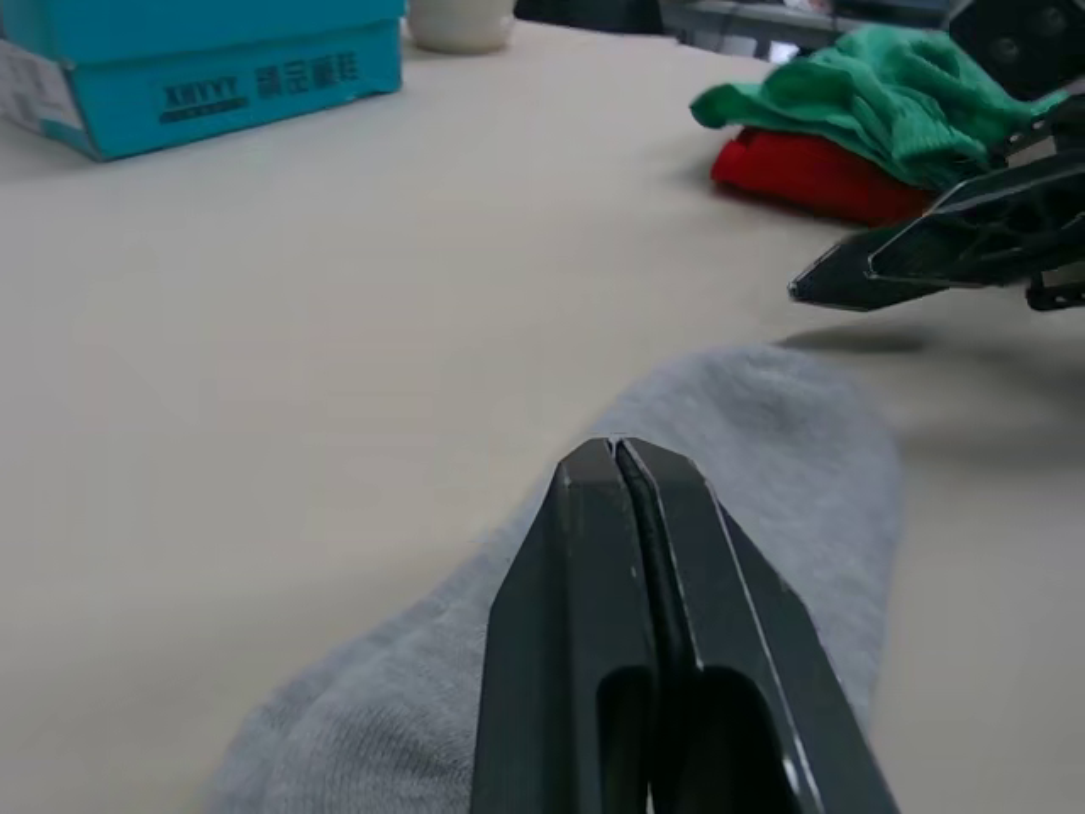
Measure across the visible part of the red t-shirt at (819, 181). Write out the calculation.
Actual span ≈ 3.3 cm
Opposite edges: (812, 211), (829, 142)
Span in pixels = √((829 - 812)² + (211 - 142)²) = 71 px
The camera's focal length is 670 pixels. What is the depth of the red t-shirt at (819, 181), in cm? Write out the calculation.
Depth = focal length · actual span / span in pixels = 670 · 3.3 / 71 = 31.1 cm
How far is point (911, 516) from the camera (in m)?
0.16
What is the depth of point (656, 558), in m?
0.07
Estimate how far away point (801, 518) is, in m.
0.15
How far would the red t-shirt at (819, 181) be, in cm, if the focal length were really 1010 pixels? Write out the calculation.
Depth = focal length · actual span / span in pixels = 1010 · 3.3 / 71 = 46.9 cm
